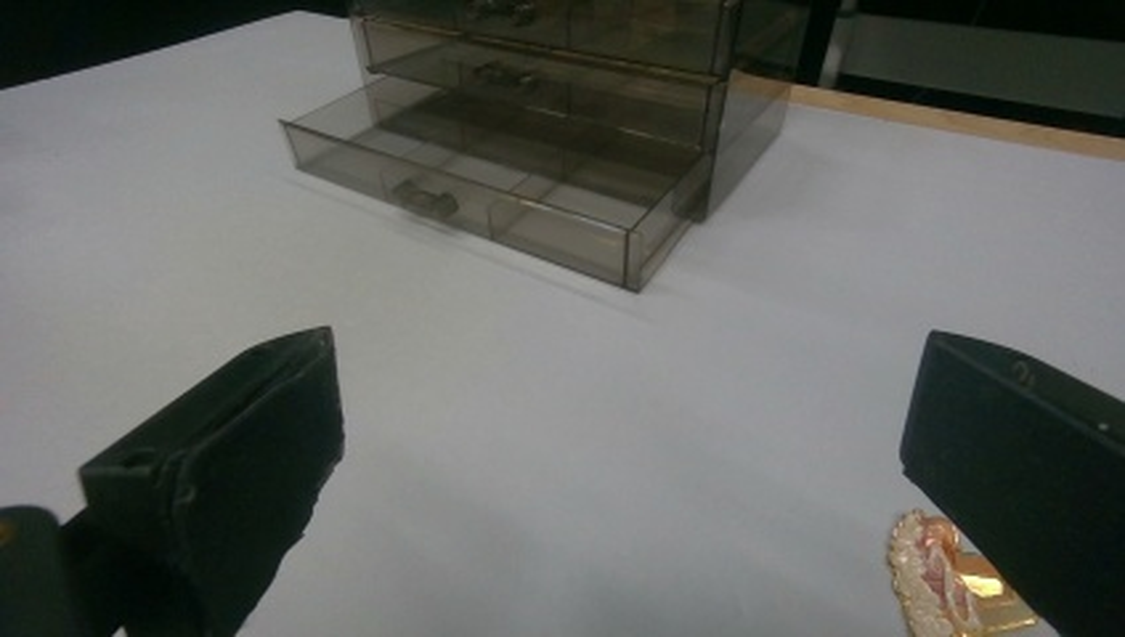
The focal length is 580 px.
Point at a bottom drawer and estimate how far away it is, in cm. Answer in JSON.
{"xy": [585, 192], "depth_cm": 31.4}
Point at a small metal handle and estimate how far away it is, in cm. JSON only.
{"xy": [431, 205], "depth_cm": 28.1}
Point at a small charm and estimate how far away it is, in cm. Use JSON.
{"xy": [959, 603], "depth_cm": 14.6}
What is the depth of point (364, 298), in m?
0.250
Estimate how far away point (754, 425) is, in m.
0.195
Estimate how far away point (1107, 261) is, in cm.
26.1
